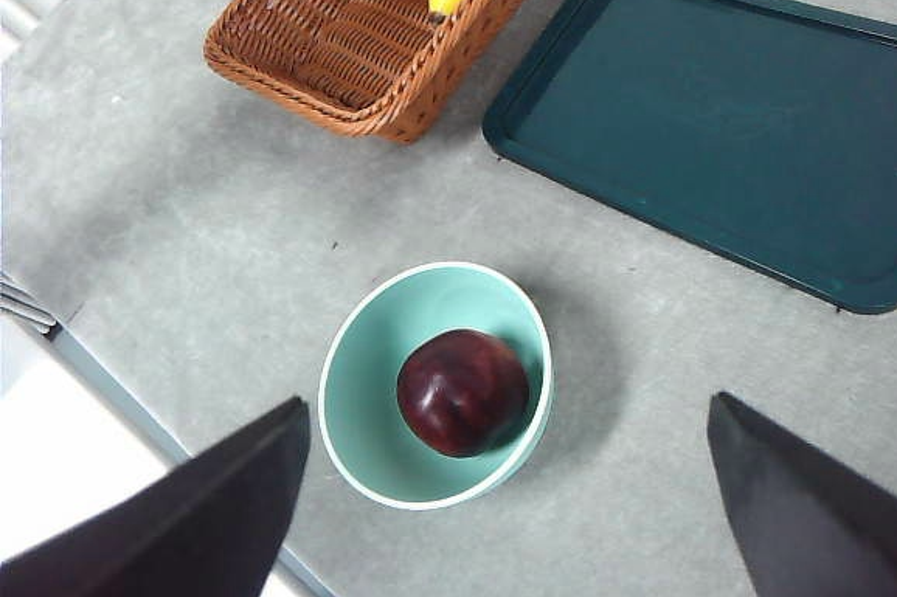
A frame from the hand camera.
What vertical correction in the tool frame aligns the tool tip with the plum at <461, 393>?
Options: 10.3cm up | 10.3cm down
10.3cm down
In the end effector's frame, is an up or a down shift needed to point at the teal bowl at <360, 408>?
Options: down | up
down
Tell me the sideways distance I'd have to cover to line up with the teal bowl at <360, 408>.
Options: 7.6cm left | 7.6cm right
7.6cm left
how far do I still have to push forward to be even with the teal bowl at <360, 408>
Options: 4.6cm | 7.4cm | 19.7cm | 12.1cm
19.7cm
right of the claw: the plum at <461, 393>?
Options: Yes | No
No
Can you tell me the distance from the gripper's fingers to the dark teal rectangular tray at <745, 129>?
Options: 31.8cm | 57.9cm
31.8cm
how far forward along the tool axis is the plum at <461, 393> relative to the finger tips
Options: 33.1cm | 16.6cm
16.6cm
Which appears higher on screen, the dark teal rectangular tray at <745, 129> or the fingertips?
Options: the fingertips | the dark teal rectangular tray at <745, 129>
the dark teal rectangular tray at <745, 129>
